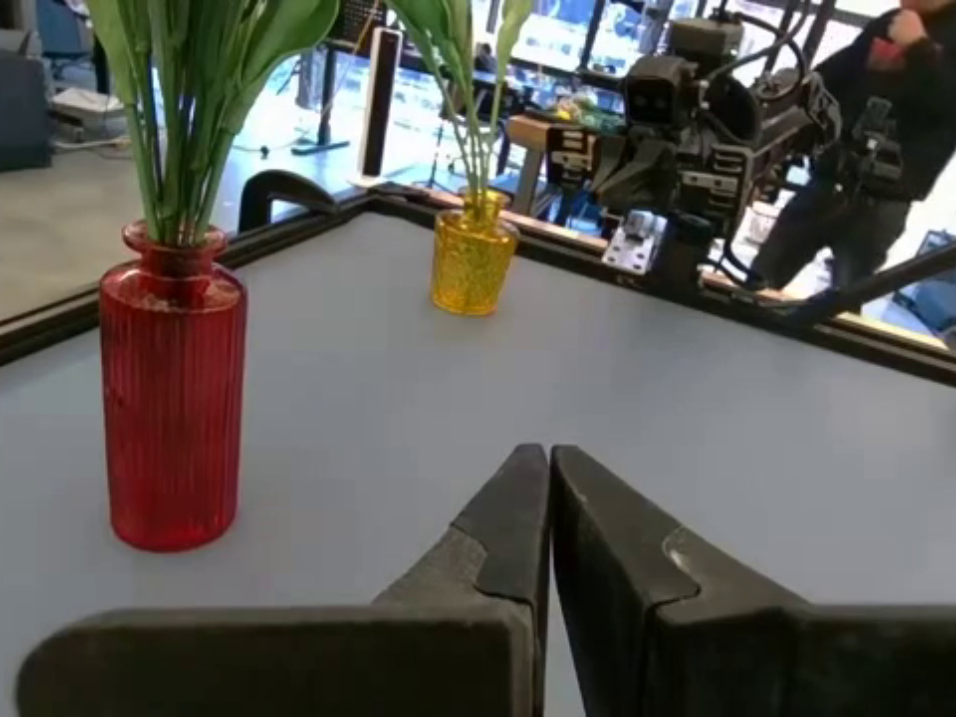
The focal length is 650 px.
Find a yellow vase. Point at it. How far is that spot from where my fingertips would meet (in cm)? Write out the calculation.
Where the fingertips would meet: at (548, 477), depth ≈ 11.0 cm
Yellow vase: at (475, 238), depth ≈ 53.4 cm
Ahead = object depth − fingertip depth = 53.4 − 11.0 = 42.4 cm
Right of the fingertips ≈ -2.1 cm
Down from the fingertips ≈ -12.4 cm
Total distance = √(ahead² + right² + down²) = √(42.4² + (-2.1)² + (-12.4)²) = 44.2 cm
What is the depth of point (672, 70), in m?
0.520
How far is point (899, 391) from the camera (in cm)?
63.1
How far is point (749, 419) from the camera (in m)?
0.506
